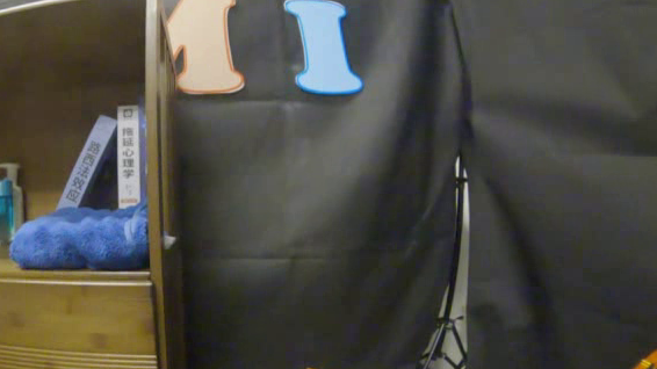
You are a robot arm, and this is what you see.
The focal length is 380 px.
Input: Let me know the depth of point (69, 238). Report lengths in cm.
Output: 31.9
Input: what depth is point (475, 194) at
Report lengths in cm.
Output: 101.6
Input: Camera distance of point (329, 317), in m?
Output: 0.841
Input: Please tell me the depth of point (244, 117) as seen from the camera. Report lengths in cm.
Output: 80.5
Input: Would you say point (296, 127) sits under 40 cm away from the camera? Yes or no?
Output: no
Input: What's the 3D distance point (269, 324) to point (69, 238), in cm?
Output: 57.2
